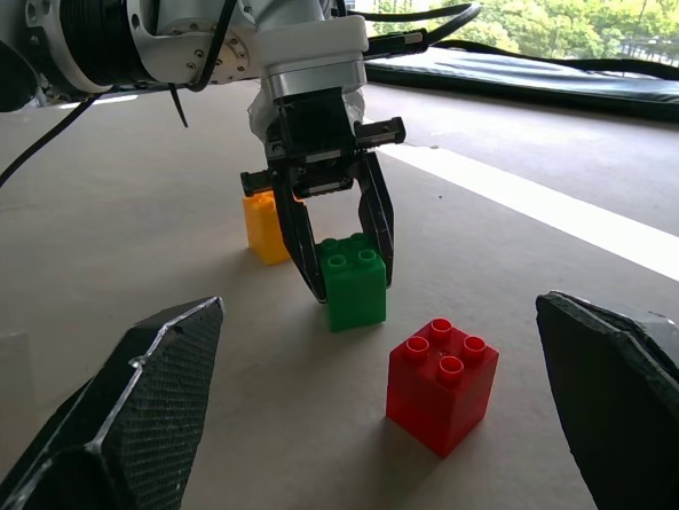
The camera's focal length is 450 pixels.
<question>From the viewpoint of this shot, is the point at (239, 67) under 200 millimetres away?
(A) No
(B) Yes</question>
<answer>A</answer>
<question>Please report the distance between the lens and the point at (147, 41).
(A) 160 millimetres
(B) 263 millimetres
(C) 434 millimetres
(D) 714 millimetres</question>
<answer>B</answer>
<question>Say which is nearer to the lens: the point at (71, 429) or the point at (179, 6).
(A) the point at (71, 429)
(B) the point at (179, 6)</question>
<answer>A</answer>
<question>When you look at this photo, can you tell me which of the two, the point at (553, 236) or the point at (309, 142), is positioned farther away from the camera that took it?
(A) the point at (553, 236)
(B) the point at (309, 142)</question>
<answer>A</answer>
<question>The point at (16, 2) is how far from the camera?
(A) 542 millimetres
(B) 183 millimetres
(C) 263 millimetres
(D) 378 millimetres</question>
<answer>C</answer>
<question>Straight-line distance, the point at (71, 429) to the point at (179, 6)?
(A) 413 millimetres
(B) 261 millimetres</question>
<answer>B</answer>
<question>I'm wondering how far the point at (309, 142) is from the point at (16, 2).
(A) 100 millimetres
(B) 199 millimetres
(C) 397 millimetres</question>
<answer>B</answer>
